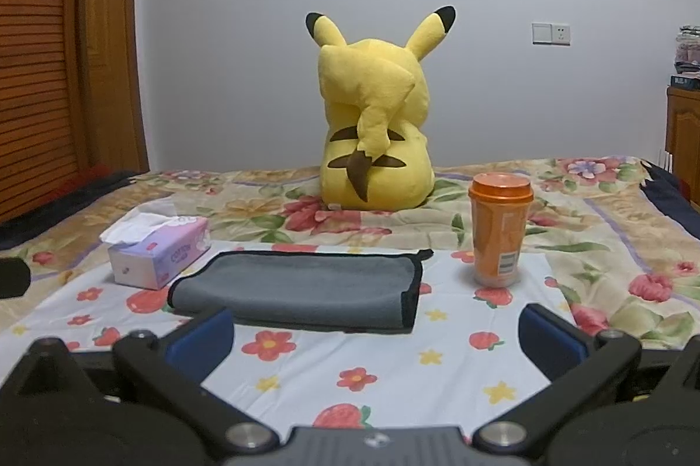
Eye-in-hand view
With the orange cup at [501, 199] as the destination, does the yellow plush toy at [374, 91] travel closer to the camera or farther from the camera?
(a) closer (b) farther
(a)
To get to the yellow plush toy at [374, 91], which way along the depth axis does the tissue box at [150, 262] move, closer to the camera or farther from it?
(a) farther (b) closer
(a)
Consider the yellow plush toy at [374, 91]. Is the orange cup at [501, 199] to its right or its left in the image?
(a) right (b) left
(a)
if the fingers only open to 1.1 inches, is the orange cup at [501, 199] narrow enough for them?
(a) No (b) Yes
(a)
